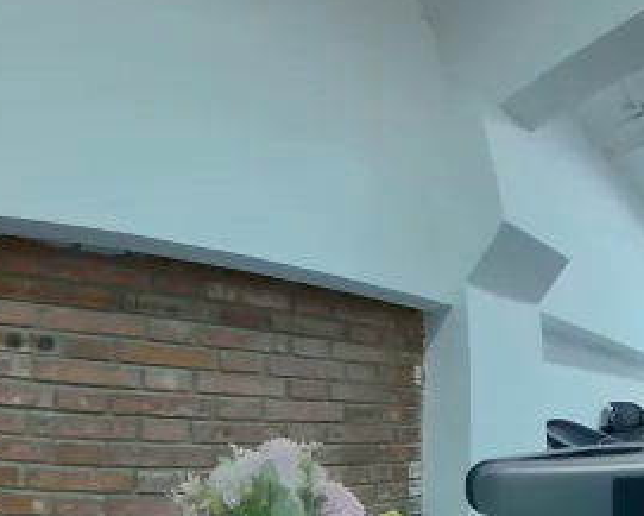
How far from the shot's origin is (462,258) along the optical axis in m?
1.094

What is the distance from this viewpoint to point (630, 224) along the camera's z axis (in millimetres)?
2427

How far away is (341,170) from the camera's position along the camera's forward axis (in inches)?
41.07

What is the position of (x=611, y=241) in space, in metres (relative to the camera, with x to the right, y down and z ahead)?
(1.858, -0.208, 2.031)

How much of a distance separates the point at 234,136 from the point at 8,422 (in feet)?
2.775

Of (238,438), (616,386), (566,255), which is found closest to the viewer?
(238,438)

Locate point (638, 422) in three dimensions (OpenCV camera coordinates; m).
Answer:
(1.900, 0.837, 1.580)

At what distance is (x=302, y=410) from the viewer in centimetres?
87.3

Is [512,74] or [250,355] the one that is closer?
[250,355]

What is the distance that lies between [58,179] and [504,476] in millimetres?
880

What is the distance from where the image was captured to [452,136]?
1.260 meters

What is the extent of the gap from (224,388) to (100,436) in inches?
12.07

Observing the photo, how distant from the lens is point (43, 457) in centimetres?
55.8

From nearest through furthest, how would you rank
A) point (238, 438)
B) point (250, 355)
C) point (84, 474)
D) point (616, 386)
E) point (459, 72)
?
point (84, 474), point (238, 438), point (250, 355), point (459, 72), point (616, 386)

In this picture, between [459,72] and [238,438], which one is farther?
[459,72]

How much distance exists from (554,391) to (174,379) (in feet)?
5.541

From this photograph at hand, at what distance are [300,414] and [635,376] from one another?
271.6 cm

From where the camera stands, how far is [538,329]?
116.6cm

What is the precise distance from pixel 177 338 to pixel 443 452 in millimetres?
822

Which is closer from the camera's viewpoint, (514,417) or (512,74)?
(514,417)

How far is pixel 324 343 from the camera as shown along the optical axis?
3.199 feet

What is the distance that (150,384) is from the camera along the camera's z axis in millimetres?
728

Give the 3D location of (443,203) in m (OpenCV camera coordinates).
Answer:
(0.403, -0.192, 1.212)
